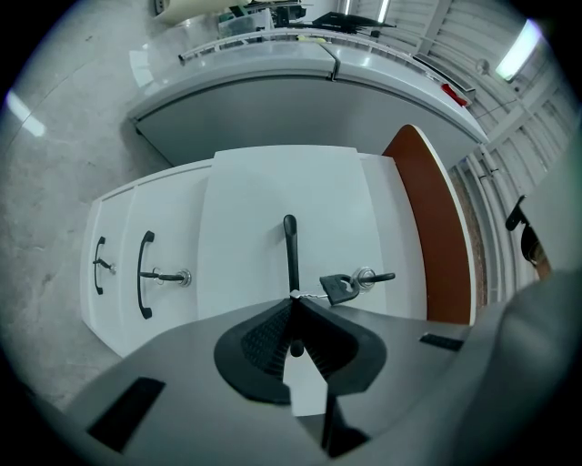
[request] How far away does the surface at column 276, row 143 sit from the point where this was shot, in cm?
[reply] 45.3 cm
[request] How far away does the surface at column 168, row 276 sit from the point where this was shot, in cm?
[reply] 11.4 cm
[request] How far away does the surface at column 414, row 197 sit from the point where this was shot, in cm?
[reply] 14.6 cm
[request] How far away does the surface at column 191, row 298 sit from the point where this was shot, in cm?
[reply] 12.1 cm
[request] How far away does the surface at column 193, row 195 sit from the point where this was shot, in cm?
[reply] 15.2 cm
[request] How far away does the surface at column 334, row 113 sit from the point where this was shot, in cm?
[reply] 33.7 cm
